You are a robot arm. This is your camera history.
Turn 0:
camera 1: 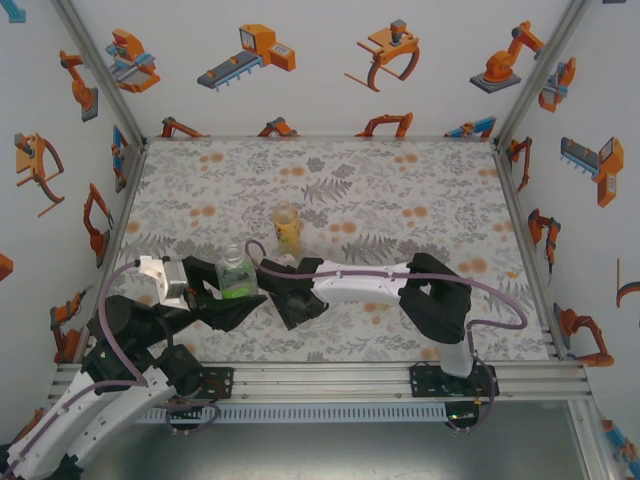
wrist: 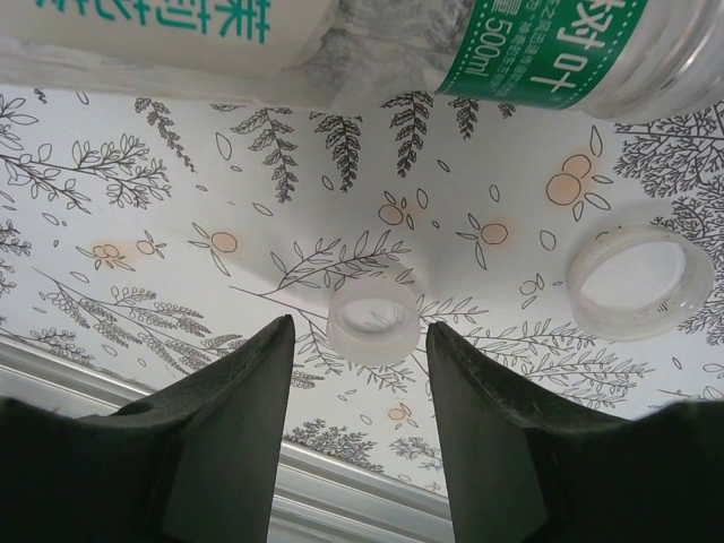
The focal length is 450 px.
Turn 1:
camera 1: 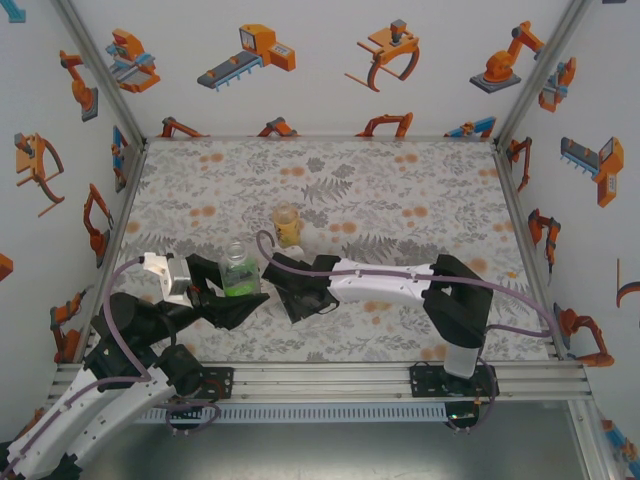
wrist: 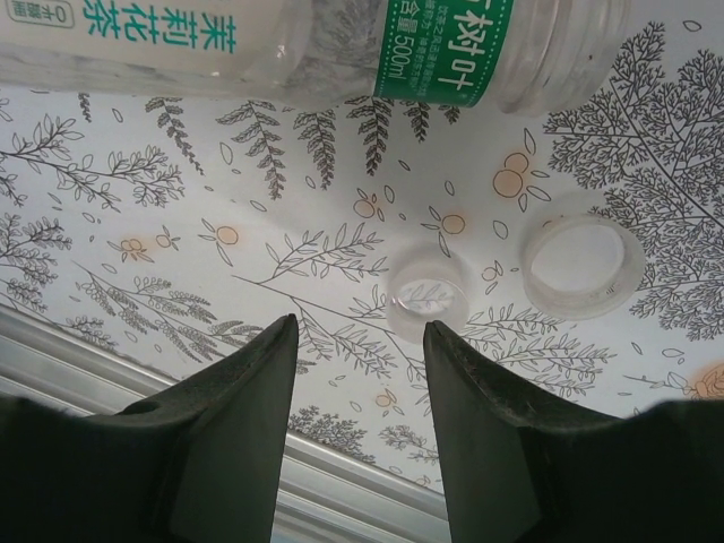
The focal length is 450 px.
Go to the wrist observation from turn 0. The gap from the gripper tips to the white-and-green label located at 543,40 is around 0.100 meters.
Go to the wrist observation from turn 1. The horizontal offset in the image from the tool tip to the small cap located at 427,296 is 0.028 meters right.
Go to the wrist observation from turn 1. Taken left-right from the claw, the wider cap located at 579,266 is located 0.083 meters right.
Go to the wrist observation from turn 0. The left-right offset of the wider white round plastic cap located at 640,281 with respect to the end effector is 0.091 meters right.
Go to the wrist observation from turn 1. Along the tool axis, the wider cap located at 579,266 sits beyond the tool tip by 0.028 meters.
